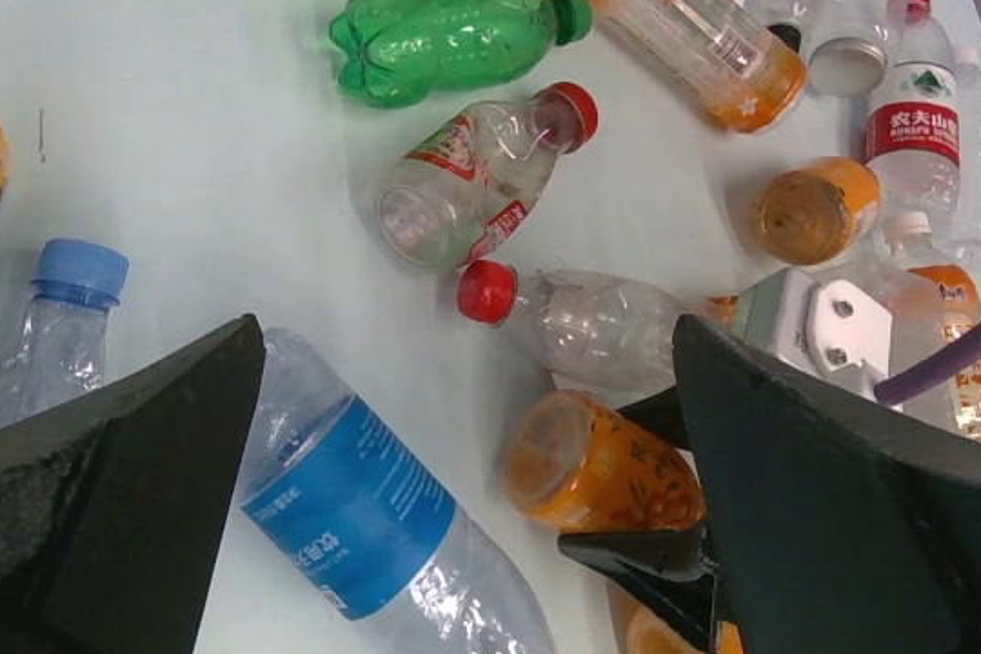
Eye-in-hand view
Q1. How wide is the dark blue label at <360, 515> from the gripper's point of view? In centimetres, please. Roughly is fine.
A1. 6 cm

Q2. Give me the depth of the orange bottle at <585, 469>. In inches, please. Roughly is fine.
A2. 13 in

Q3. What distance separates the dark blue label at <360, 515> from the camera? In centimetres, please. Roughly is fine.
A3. 27 cm

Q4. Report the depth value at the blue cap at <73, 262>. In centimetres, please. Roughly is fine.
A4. 27 cm

